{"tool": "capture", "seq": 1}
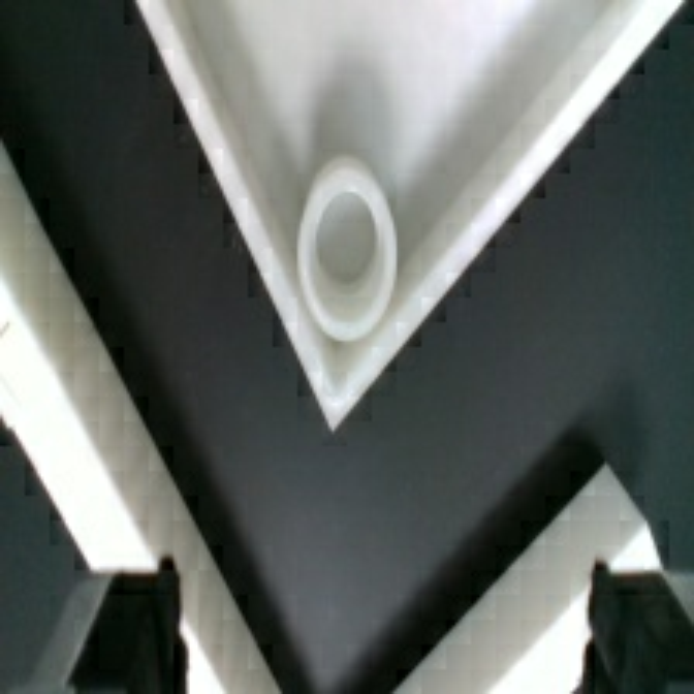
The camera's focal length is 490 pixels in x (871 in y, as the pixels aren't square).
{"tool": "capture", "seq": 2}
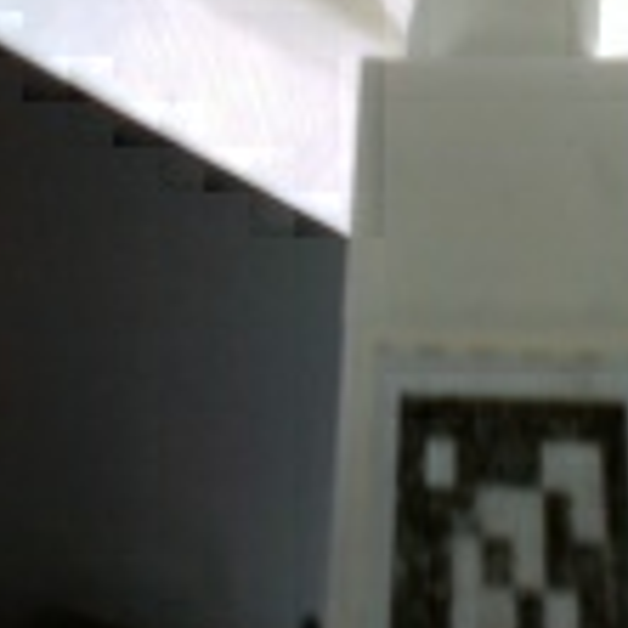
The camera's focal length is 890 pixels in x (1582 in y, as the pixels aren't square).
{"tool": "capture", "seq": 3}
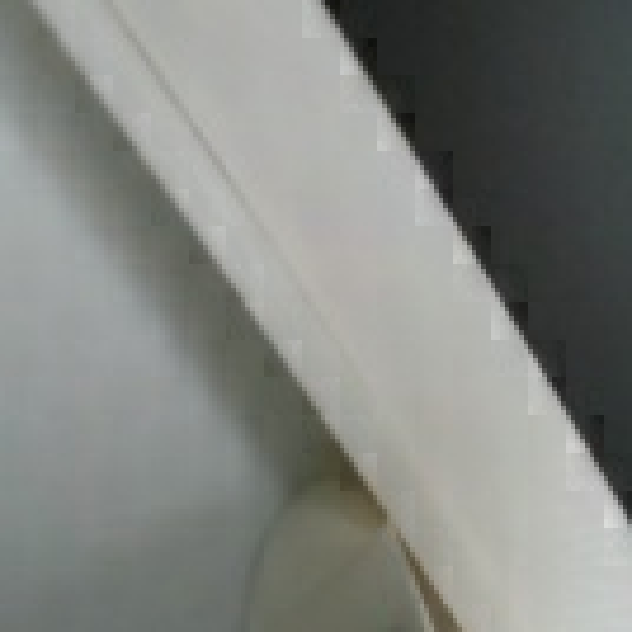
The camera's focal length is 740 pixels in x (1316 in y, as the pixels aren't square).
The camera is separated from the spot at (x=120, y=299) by 13.2 cm.
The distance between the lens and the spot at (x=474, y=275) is 11.1 cm.
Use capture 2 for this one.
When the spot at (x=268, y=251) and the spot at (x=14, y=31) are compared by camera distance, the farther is the spot at (x=268, y=251).
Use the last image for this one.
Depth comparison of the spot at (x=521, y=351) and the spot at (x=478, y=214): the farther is the spot at (x=478, y=214).
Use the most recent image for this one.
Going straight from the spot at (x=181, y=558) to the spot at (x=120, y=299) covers 2.8 cm.
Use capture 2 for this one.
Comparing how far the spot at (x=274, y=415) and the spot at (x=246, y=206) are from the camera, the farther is the spot at (x=274, y=415).
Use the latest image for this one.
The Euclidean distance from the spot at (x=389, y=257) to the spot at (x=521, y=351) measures 2.3 cm.
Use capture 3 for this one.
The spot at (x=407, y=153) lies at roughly 10.9 cm from the camera.
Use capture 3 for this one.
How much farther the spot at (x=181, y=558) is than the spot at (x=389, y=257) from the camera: 2.8 cm.
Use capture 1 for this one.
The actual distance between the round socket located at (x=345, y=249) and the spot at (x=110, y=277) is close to 9.0 cm.
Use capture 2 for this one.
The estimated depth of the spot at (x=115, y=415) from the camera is 24.3 cm.
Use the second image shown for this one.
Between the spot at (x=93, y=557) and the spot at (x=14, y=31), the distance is 16.3 cm.
